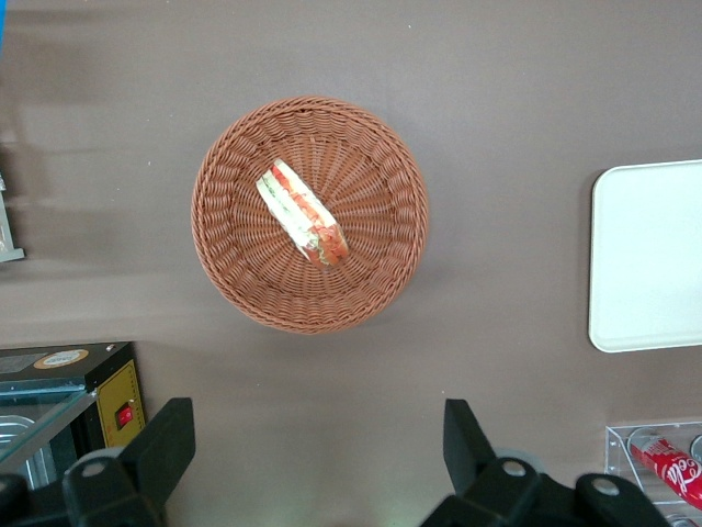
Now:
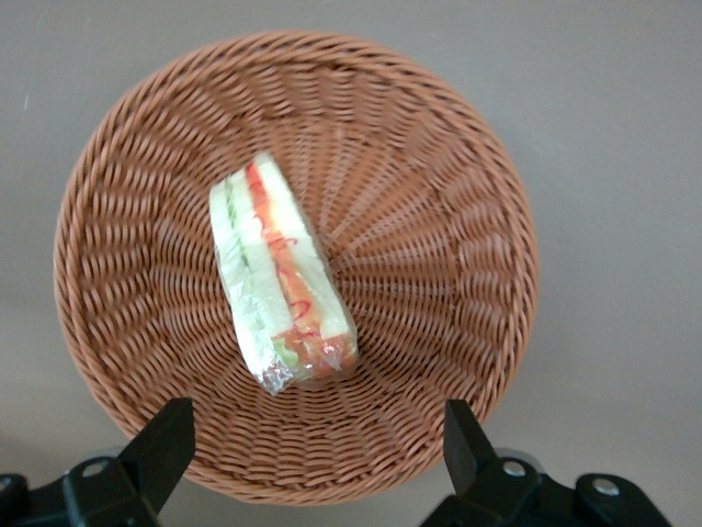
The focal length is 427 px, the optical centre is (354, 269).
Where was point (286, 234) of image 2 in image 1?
[300, 192]
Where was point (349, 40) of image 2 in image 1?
[307, 97]
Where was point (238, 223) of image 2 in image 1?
[276, 194]
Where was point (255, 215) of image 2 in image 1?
[283, 188]
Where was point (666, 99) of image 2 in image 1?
[474, 81]
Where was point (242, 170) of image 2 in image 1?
[269, 170]
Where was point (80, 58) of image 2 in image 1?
[172, 134]
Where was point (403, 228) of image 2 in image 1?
[356, 180]
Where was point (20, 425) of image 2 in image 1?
[182, 336]
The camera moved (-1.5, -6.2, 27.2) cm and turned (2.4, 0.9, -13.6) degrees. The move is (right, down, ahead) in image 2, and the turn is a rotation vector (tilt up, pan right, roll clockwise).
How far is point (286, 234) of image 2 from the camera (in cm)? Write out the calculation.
Match in image 1: (300, 192)
Lens distortion: small
With the camera's turn undone = (300, 192) rotated by (-2.4, -0.9, 13.6) degrees = (311, 199)
Shift in y = 199 − 234 = -35 px
Pixels from centre = 199 − 269 = -70 px
Depth = (focal length × move down − pixels from centre × move ahead) ÷ shift = (427 × (-6.2) − (-70) × 27.2) ÷ (-35) = (-2647.4 − (-1904)) ÷ (-35) = -743.4 ÷ (-35) = 21.2 cm
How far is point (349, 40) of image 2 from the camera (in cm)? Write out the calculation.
Match in image 1: (307, 97)
Lens distortion: small
With the camera's turn undone = (307, 97) rotated by (-2.4, -0.9, 13.6) degrees = (340, 110)
Shift in y = 110 − 40 = 70 px
Pixels from centre = 110 − 269 = -159 px
Depth = (focal length × move down − pixels from centre × move ahead) ÷ shift = (427 × (-6.2) − (-159) × 27.2) ÷ 70 = (-2647.4 − (-4324.8)) ÷ 70 = 1677.4 ÷ 70 = 24.0 cm
